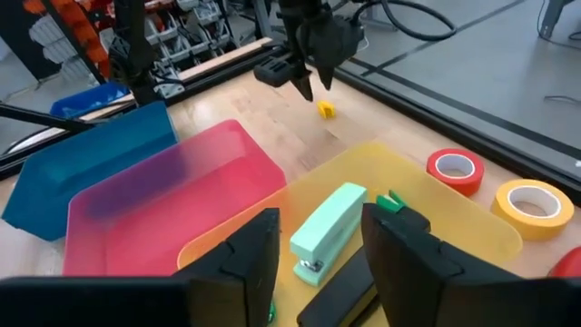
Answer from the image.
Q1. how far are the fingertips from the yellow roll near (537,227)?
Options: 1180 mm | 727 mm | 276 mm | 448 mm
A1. 276 mm

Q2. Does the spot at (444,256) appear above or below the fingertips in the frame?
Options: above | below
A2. below

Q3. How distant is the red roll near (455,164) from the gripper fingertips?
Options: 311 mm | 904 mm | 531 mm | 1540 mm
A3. 311 mm

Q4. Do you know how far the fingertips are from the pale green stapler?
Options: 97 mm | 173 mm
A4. 173 mm

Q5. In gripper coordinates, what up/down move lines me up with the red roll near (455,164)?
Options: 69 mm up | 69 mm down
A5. 69 mm down

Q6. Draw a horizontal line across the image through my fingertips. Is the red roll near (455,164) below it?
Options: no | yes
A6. no

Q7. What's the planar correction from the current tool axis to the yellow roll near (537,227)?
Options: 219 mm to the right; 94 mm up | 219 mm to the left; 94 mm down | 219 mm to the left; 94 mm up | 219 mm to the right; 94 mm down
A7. 219 mm to the right; 94 mm down

